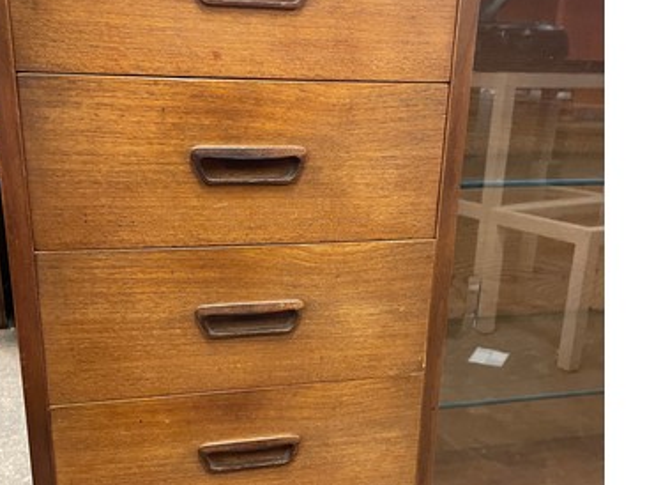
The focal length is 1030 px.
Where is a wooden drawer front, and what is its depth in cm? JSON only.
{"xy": [168, 202], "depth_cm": 85.0}
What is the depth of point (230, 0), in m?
0.816
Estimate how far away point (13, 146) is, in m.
0.809
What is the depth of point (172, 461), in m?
0.910
